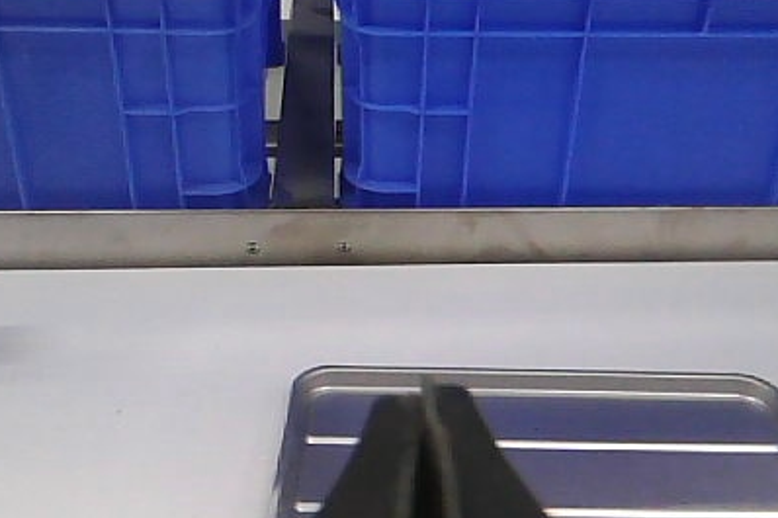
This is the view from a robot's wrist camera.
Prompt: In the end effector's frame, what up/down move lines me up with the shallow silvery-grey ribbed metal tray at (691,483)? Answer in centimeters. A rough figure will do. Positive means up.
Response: -19

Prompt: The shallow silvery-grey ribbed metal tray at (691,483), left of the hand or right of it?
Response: right

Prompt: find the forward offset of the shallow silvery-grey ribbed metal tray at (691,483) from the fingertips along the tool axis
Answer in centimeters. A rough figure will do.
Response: 25

